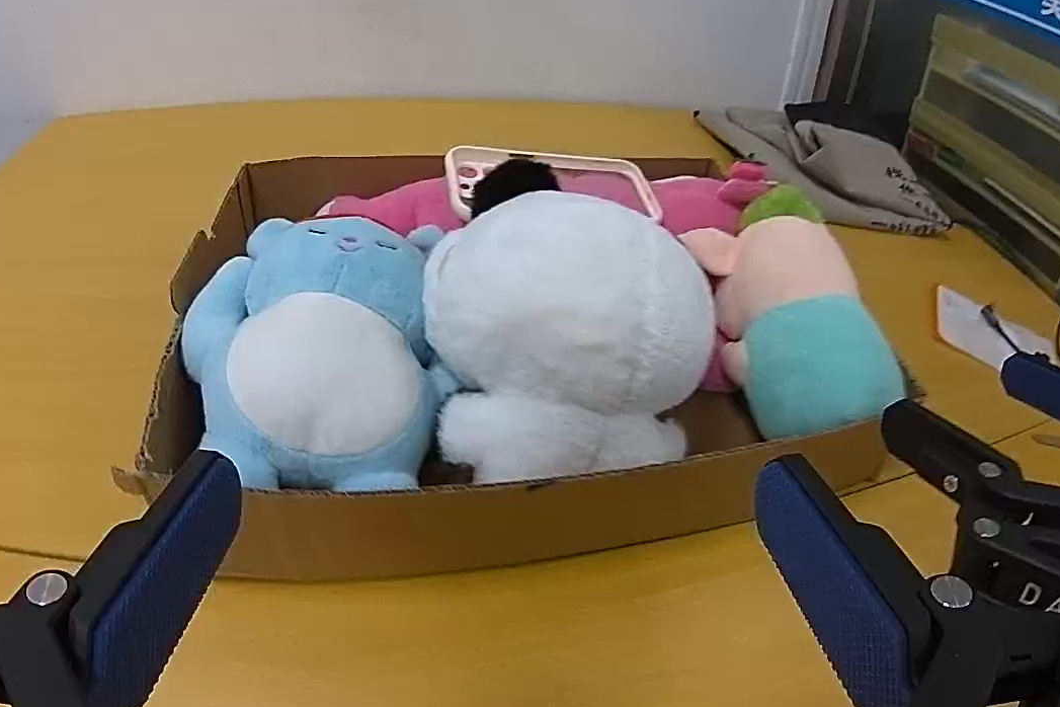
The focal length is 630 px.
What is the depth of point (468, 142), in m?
0.734
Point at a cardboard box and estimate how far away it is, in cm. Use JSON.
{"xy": [436, 529], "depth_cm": 25.3}
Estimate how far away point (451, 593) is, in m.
0.273
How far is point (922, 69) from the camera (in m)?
0.774
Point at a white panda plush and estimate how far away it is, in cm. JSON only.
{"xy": [571, 323], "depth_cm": 27.5}
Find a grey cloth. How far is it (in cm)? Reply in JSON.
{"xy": [859, 181], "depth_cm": 67.8}
